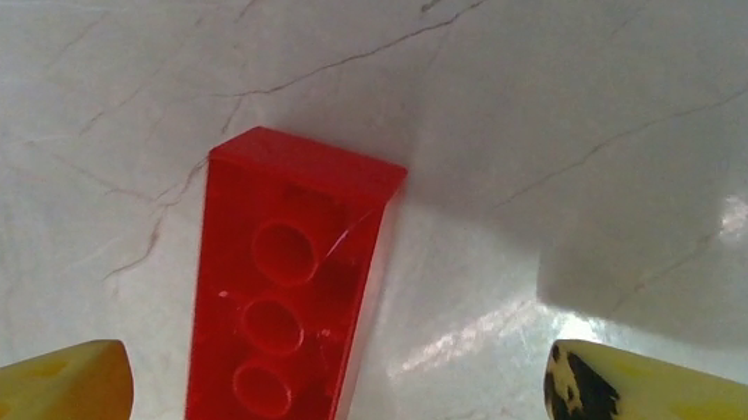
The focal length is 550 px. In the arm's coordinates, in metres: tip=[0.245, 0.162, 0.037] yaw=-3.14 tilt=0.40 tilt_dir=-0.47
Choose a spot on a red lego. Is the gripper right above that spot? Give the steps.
Red lego: pixel (297, 217)
Going straight down, the gripper lands at: (349, 349)
Error right in the picture ≈ -0.008 m
Error up in the picture ≈ 0.025 m
Picture right, in the arm's axes = (cos(yaw), sin(yaw)) = (cos(-3.14), sin(-3.14)) = (-1.000, -0.002)
Picture up, in the arm's axes = (-sin(yaw), cos(yaw)) = (0.002, -1.000)
Move = error right × picture right + error up × picture up = -0.008 × (-1.000, -0.002) + 0.025 × (0.002, -1.000) = (0.008, -0.025) m
New position = tip + move = (0.245, 0.162) + (0.008, -0.025) = (0.253, 0.137) m
Length of the move = √(0.008² + (-0.025)²) = 0.026 m
Lined up (within 0.02 m)? 0.026 ≥ 0.02, so no
